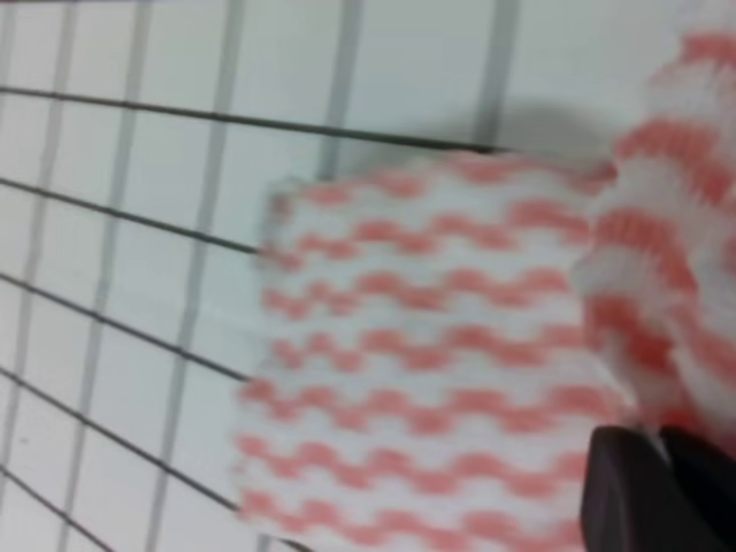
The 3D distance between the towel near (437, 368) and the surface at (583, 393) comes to 0.036 meters.
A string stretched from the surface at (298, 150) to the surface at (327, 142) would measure 0.011 meters.
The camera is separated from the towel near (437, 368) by 0.164 meters.
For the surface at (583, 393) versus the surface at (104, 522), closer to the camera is the surface at (583, 393).
